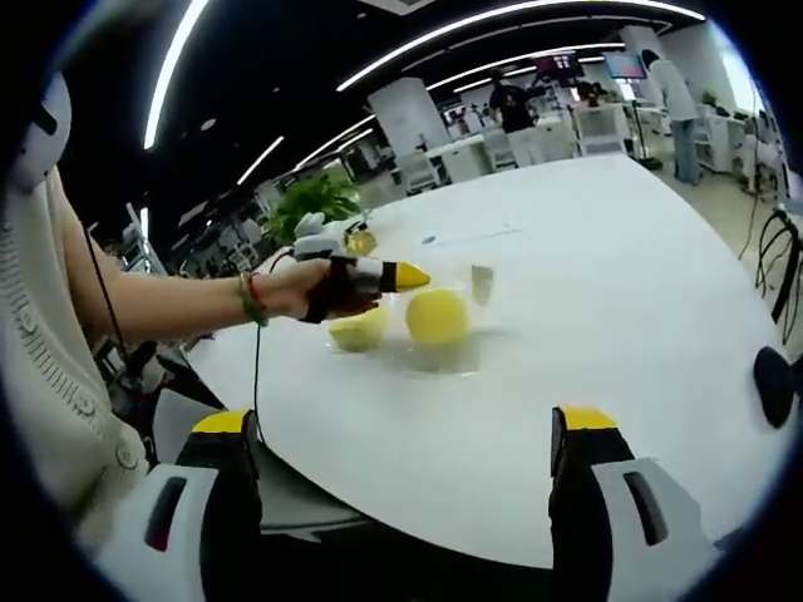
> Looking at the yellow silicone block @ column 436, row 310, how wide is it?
Roughly 82 mm.
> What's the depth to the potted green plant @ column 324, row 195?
857 mm.
